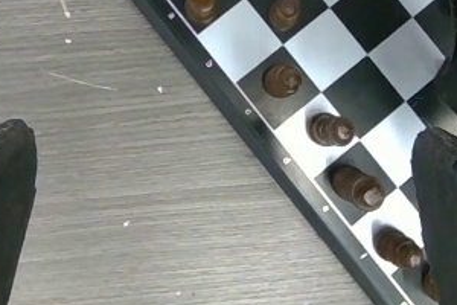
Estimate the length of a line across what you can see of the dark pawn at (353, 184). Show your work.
Actual size ≈ 3.1 cm
Edges: (332, 172), (383, 202)
Apparent size = √((383 − 332)² + (202 − 172)²) = 59 px
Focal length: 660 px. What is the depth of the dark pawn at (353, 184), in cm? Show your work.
Depth = focal length × actual size / apparent size = 660 × 3.1 / 59 = 34.7 cm
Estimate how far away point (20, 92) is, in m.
0.351
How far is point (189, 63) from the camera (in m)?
0.341
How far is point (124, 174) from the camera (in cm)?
35.0
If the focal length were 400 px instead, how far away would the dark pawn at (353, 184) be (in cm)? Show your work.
Depth = focal length × actual size / apparent size = 400 × 3.1 / 59 = 21.0 cm
